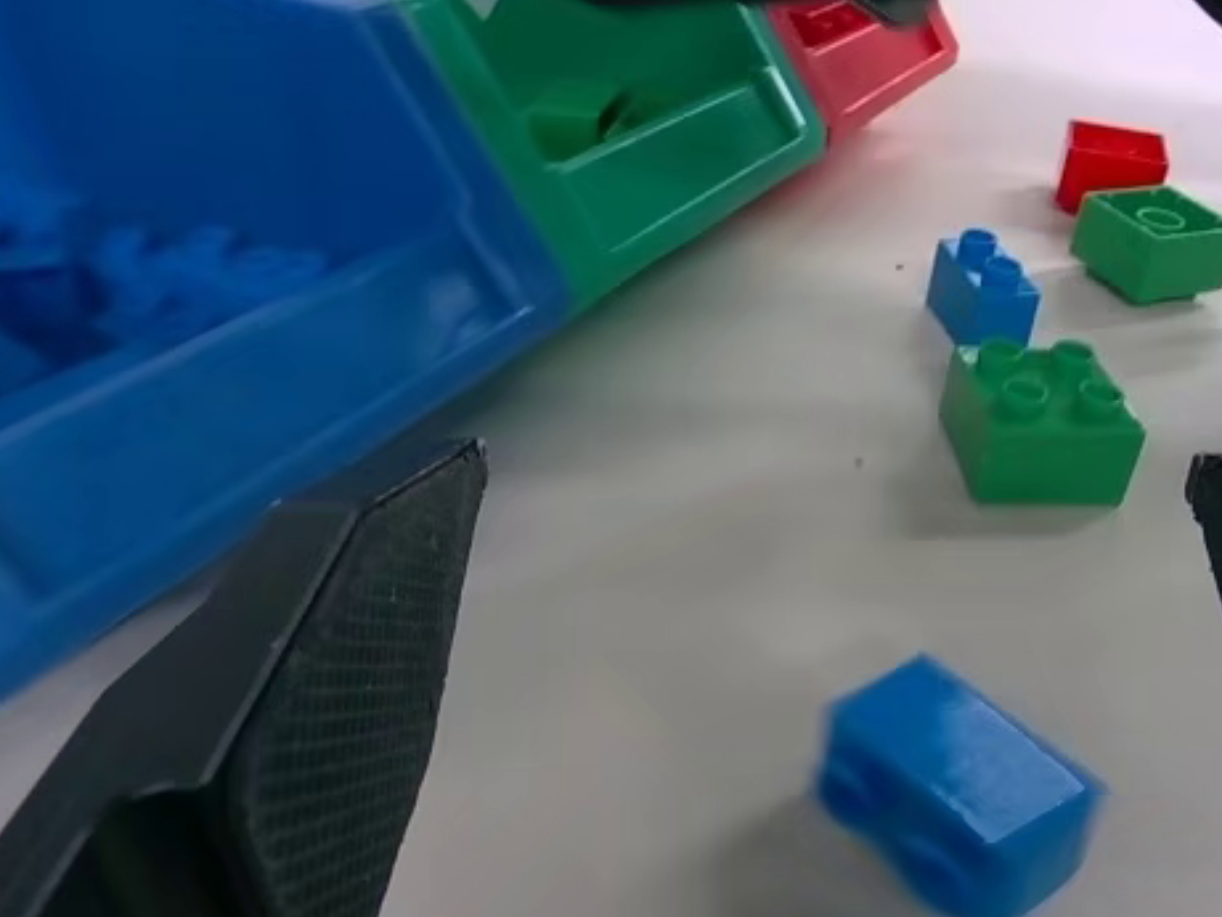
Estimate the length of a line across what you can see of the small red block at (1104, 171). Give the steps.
Real size ~ 3.3 cm
Edge pixels: (1061, 166), (1164, 180)
Size in pixels = sqrt((1164 - 1061)**2 + (180 - 166)**2) = 104 px
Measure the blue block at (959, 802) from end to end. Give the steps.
Real size ~ 3.8 cm
Edge pixels: (833, 708), (1064, 881)
Size in pixels = sqrt((1064 - 833)**2 + (881 - 708)**2) = 289 px
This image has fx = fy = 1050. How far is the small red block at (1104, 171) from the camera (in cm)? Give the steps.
Distance from the camera = focal length * real size / size in pixels = 1050 * 3.3 / 104 = 33.3 cm
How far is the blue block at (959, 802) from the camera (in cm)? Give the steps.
Distance from the camera = focal length * real size / size in pixels = 1050 * 3.8 / 289 = 13.8 cm
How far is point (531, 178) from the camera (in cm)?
20.6
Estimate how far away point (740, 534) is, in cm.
19.9
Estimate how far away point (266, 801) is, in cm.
6.0
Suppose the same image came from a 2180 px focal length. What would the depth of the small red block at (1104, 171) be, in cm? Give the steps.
Distance from the camera = focal length * real size / size in pixels = 2180 * 3.3 / 104 = 69.2 cm
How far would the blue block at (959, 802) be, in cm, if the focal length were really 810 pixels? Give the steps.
Distance from the camera = focal length * real size / size in pixels = 810 * 3.8 / 289 = 10.7 cm
